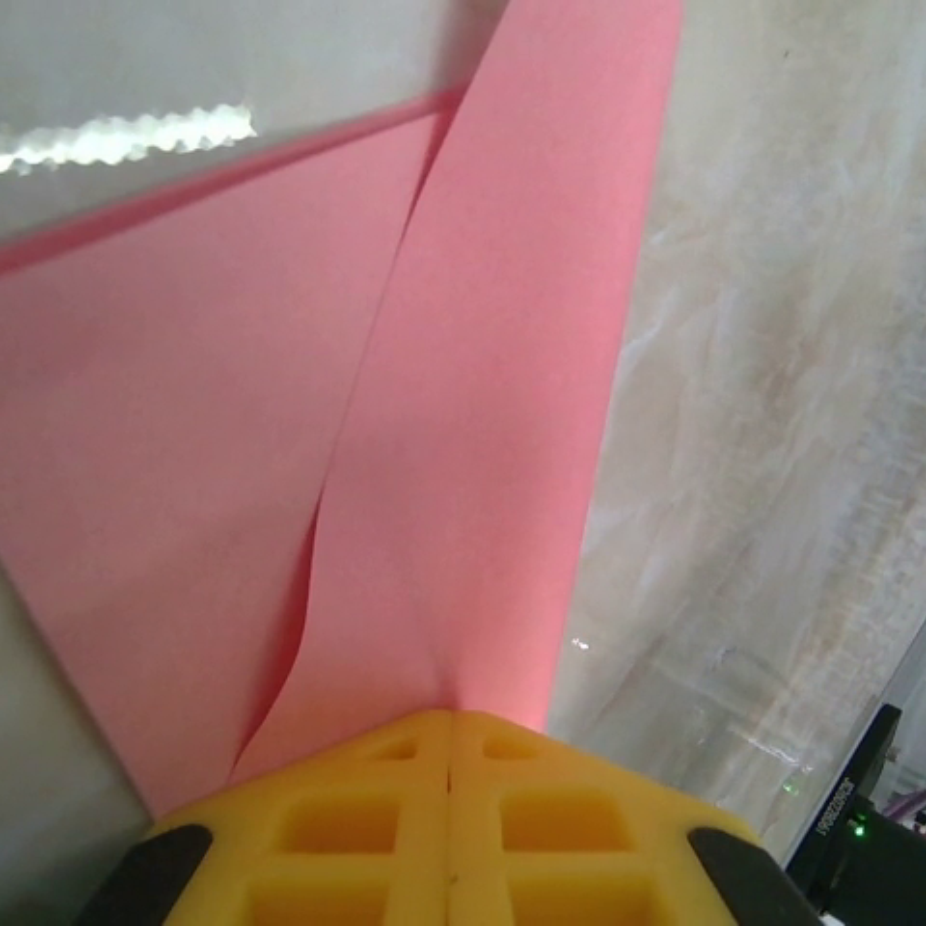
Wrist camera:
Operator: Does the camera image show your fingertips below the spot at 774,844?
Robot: No.
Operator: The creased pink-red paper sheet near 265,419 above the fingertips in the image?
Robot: Yes.
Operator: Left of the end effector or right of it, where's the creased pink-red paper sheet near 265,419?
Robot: Left.
